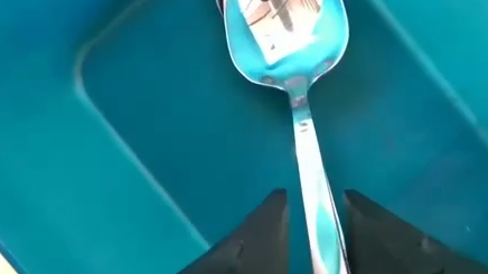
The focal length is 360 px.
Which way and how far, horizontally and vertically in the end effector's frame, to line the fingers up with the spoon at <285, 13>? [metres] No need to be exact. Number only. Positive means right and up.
(-0.01, 0.05)

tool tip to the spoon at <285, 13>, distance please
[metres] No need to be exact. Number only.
0.06

